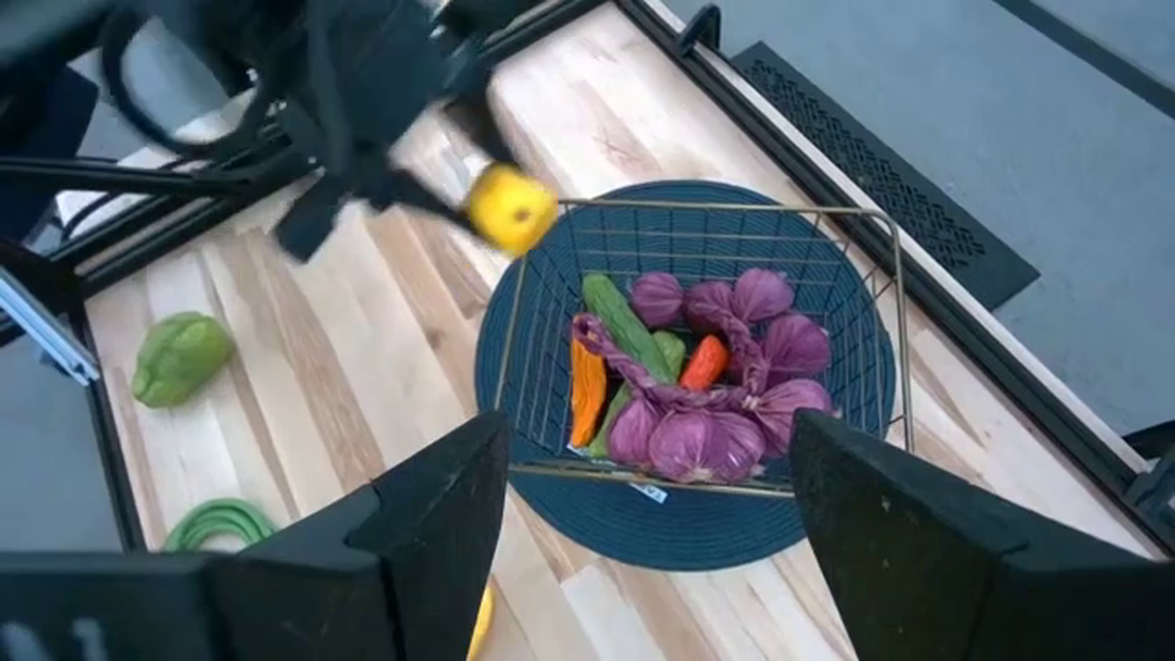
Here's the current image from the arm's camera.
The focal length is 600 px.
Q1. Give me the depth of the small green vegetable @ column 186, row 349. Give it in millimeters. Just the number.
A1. 577

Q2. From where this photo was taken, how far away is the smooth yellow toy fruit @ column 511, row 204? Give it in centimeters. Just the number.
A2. 32.7

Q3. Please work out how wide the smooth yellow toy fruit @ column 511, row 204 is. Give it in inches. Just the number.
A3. 1.9

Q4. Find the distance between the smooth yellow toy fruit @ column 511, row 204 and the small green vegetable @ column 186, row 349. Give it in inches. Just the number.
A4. 17.4

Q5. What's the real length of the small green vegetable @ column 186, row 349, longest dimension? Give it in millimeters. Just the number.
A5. 104

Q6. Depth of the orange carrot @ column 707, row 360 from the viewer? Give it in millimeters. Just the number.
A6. 516

